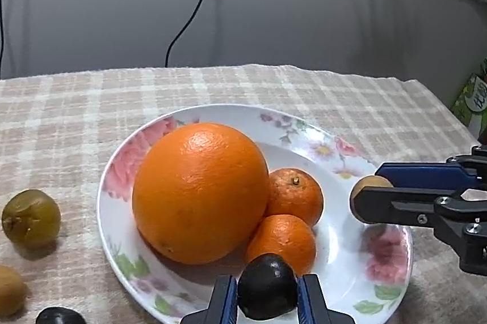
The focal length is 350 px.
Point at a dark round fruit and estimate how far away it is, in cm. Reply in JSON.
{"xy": [267, 287], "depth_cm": 11.7}
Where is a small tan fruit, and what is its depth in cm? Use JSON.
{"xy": [0, 291], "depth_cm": 12.4}
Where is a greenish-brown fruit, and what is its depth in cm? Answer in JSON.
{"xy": [30, 217], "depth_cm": 14.8}
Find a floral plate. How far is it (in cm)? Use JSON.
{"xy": [388, 266], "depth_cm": 18.4}
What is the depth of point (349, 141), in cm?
31.6
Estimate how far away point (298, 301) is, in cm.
12.0
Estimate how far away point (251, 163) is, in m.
0.162
